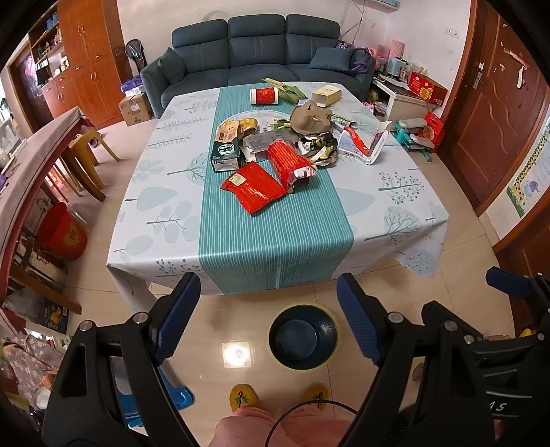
Query: Does the red cup near 264,95 lie farther from the camera than the dark green carton near 225,154?
(a) No (b) Yes
Result: b
Query: How much larger is the depth of the point at 328,325 than that of the opened red bag near 290,163?
(a) 179.3cm (b) 105.6cm (c) 36.6cm (d) 62.1cm
Result: c
Query: Depth-wise, the blue sofa near 258,47 or the torn white box near 361,144: which comes first?
(a) the torn white box (b) the blue sofa
Result: a
Query: Which one is closer to the lens, the point at 213,78 or the dark blue bin near 302,338, in this image?
(a) the dark blue bin near 302,338 (b) the point at 213,78
Result: a
Query: Estimate the camera's range to the brown pulp tray near 311,115.
(a) 179.3cm (b) 46.0cm (c) 90.8cm
Result: b
Query: I'd like the distance from the camera to the flat red pouch near 255,187.
(a) 39.2cm (b) 55.5cm (c) 111.6cm (d) 78.7cm
Result: a
Query: between the point at 250,205 and the point at 370,83 which is further from camera
(a) the point at 250,205 (b) the point at 370,83
Result: b
